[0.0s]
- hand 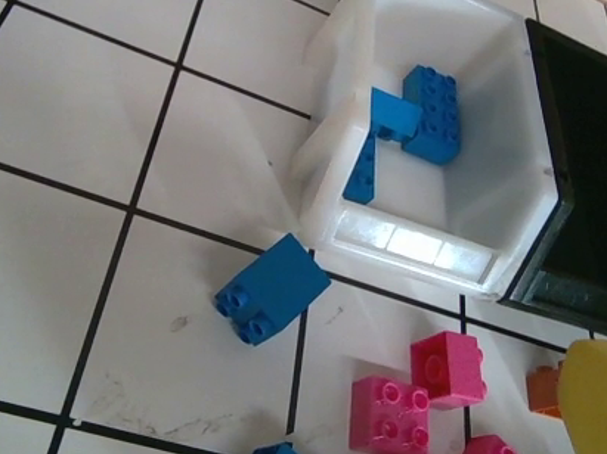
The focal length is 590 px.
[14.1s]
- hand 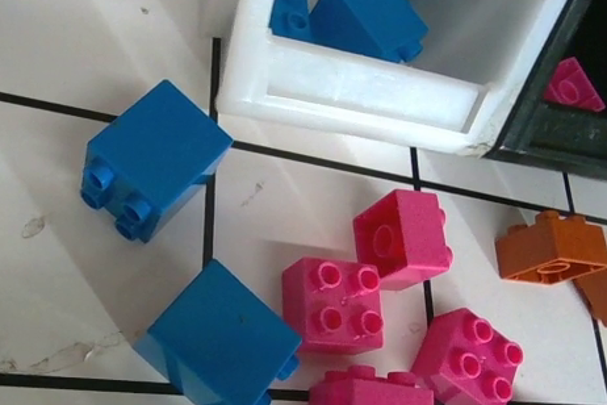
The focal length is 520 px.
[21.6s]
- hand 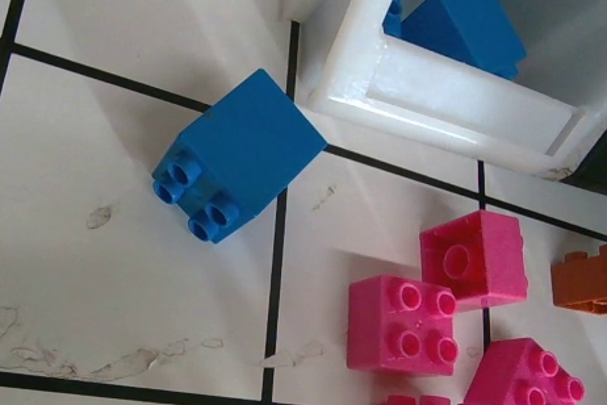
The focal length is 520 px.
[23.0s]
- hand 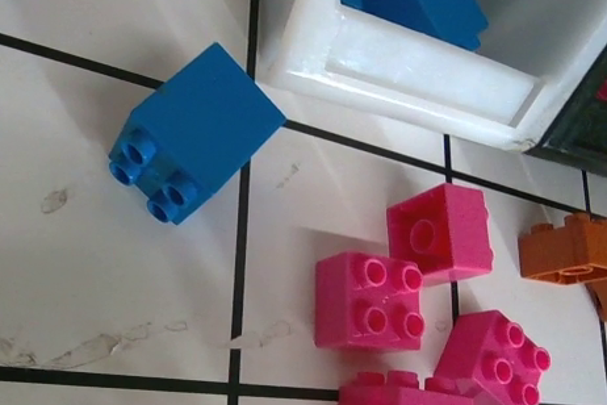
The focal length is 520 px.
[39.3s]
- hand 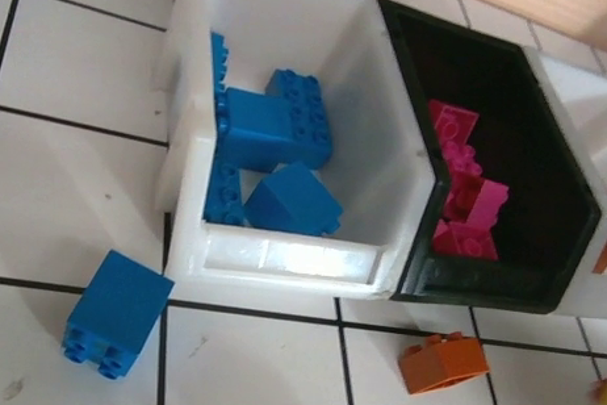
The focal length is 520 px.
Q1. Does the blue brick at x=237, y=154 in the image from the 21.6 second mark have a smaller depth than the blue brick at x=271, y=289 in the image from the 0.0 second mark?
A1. Yes

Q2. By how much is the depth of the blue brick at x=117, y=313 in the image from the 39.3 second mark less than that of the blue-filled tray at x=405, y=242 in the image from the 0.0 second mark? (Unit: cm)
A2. 8.6

